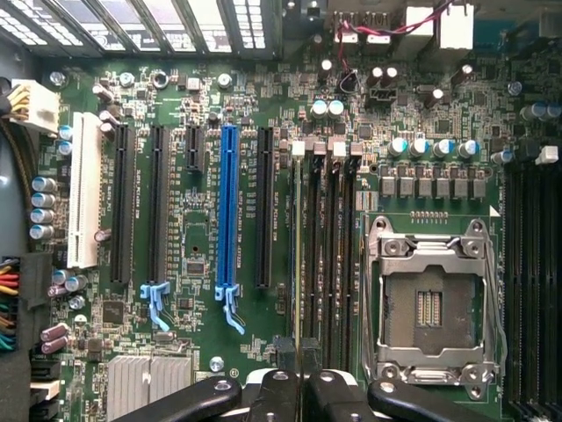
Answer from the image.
Input: Estimate the distance that separates the empty processor socket @ (430, 308) and the spot at pixel (13, 382).
Output: approximately 22.0 cm
Input: Let me know the depth of the empty processor socket @ (430, 308).
Output: approximately 19.7 cm
Input: How far apart, point to point, are the spot at pixel (356, 217) and the spot at pixel (274, 134)?
Output: approximately 6.8 cm
Input: What's the range from the camera to the spot at pixel (49, 287)?
Output: approximately 19.2 cm
